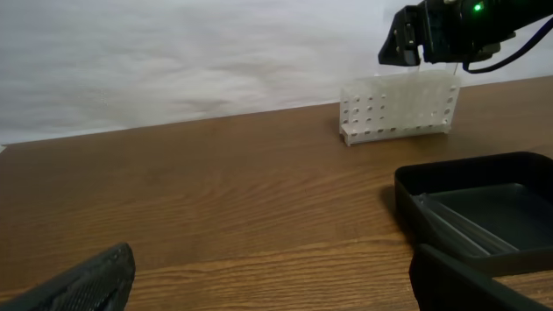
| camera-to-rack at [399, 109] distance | 46 centimeters |
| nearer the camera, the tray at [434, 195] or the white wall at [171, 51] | the tray |
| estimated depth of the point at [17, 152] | 57 centimeters |
